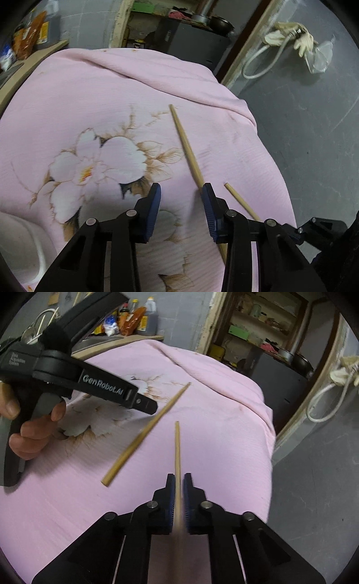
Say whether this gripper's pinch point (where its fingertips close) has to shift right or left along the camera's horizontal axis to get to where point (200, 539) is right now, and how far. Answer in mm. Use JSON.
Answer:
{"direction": "right", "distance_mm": 19}

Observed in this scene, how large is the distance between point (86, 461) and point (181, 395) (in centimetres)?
18.1

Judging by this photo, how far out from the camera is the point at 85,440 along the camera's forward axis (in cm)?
13.6

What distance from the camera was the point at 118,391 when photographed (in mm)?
85

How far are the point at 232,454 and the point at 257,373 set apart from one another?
102.9cm

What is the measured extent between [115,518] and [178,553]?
0.208ft

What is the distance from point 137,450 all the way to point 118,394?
7.2 centimetres

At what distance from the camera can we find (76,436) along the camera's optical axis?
0.438 feet

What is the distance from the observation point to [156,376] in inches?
9.92

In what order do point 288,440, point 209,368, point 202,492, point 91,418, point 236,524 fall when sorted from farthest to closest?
1. point 288,440
2. point 209,368
3. point 91,418
4. point 202,492
5. point 236,524

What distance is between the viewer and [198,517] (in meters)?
0.074

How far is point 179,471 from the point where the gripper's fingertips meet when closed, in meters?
0.010

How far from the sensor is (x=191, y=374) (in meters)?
0.289

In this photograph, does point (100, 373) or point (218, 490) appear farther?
point (218, 490)

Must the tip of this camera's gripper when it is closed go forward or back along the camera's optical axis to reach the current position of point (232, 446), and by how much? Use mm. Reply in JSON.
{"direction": "forward", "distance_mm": 43}

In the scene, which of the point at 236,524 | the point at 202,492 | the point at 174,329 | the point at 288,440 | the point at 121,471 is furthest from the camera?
the point at 288,440

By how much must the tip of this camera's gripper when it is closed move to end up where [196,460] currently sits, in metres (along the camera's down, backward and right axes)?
(-0.016, -0.020, 0.018)

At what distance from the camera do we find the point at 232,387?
0.885 feet

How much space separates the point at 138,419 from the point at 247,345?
1993mm

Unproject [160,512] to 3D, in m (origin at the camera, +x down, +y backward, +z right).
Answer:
(0.043, -0.076, -0.011)

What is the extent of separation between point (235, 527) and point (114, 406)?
0.198 meters

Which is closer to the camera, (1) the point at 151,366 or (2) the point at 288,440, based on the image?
(1) the point at 151,366

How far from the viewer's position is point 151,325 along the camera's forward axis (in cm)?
53.9

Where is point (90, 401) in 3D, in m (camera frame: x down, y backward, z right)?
(-0.062, -0.174, -0.134)

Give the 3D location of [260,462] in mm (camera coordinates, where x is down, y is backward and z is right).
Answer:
(28, -163, 111)

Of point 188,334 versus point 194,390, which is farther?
point 188,334

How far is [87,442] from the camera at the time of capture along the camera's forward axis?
0.447 feet
